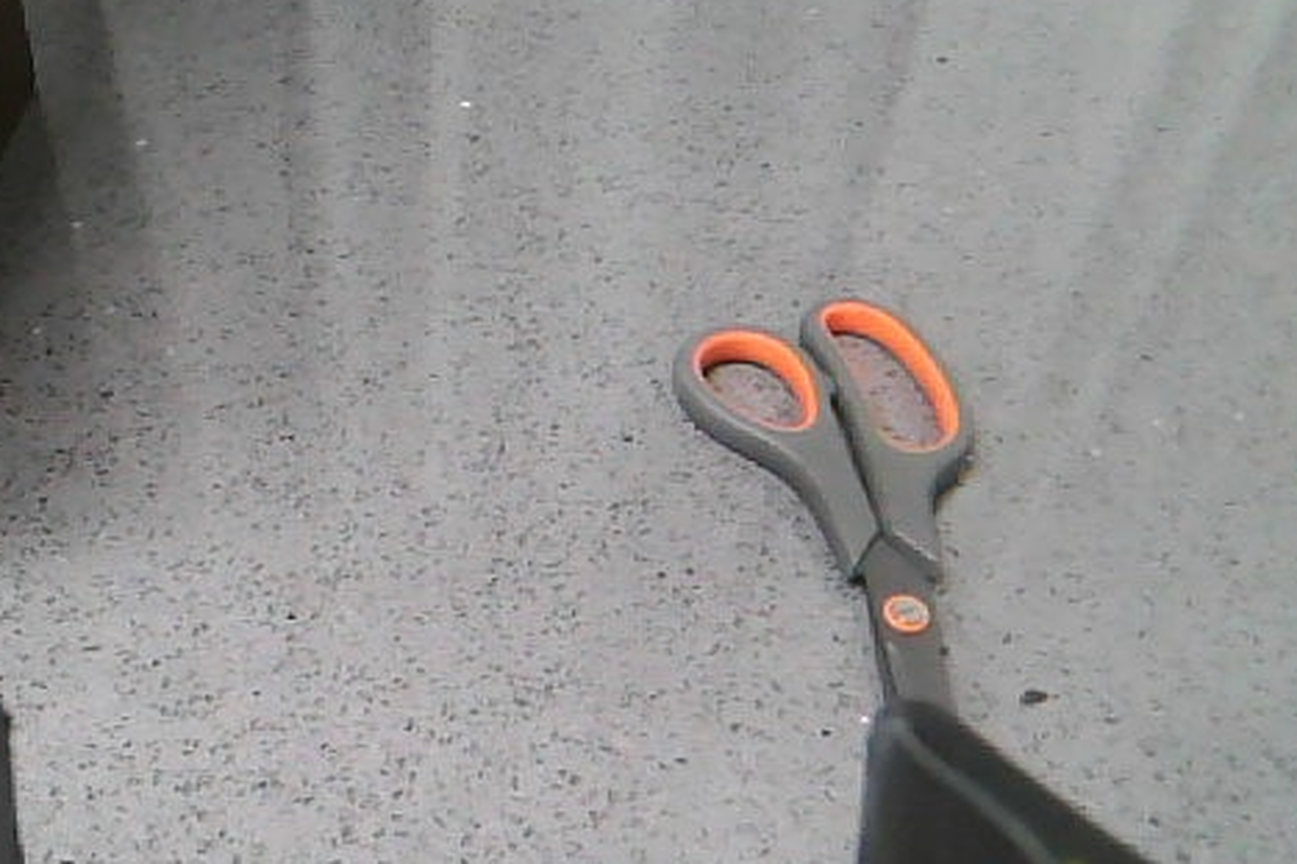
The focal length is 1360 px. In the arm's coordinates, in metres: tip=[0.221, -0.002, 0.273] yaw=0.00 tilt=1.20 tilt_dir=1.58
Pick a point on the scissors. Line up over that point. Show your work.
Scissors: pixel (854, 462)
Where the gripper would land: below the picture
Error right in the picture ≈ 0.105 m
Error up in the picture ≈ 0.199 m
Picture right, in the arm's axes = (cos(yaw), sin(yaw)) = (cos(0.00), sin(0.00)) = (1.000, 0.000)
Picture up, in the arm's axes = (-sin(yaw), cos(yaw)) = (0.000, 1.000)
Move = error right * picture right + error up * picture up = 0.105 * (1.000, 0.000) + 0.199 * (0.000, 1.000) = (0.105, 0.199) m
Goal = tip + move = (0.221, -0.002) + (0.105, 0.199) = (0.326, 0.197) m
Length of the move = sqrt(0.105^2 + 0.199^2) = 0.225 m
Lined up to begin with (within 0.02 m)? 0.225 >= 0.02, so no
